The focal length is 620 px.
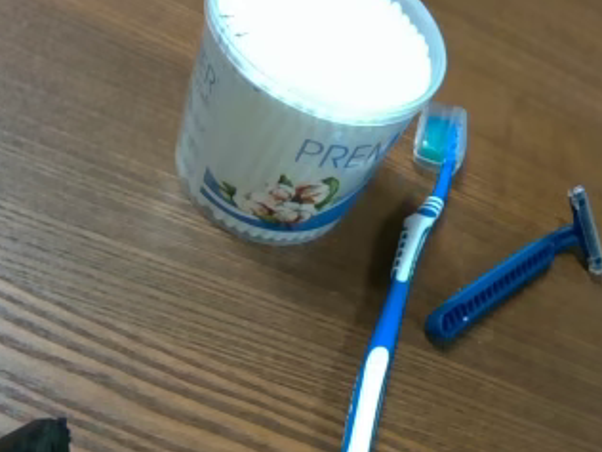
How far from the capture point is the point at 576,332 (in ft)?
0.874

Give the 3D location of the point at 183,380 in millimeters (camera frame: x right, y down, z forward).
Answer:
(-37, 50, 205)

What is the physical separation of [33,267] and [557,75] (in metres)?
0.320

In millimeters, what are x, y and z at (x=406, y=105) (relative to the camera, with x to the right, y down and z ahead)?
(34, -38, 195)

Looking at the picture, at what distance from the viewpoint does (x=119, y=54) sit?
27.2 centimetres

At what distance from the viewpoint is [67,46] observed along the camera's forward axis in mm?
266

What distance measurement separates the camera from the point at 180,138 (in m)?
0.257

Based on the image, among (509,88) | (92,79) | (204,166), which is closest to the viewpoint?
(204,166)

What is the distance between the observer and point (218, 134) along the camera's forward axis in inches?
8.09

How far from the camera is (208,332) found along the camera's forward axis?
0.217m

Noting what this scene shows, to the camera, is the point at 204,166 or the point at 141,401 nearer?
the point at 141,401

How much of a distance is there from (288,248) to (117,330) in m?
0.070

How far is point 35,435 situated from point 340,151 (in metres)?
0.127

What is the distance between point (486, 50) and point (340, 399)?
245mm

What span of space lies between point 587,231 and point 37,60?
254 millimetres

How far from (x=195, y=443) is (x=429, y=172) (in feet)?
0.533

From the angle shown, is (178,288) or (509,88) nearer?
(178,288)

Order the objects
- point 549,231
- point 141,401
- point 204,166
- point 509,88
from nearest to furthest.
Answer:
point 141,401
point 204,166
point 549,231
point 509,88

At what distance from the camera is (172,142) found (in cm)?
25.5

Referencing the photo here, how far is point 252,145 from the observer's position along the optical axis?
0.199 metres

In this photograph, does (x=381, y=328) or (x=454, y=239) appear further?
(x=454, y=239)

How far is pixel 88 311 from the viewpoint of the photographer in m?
0.209

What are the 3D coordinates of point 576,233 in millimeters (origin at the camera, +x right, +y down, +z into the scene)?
(135, 4, 289)
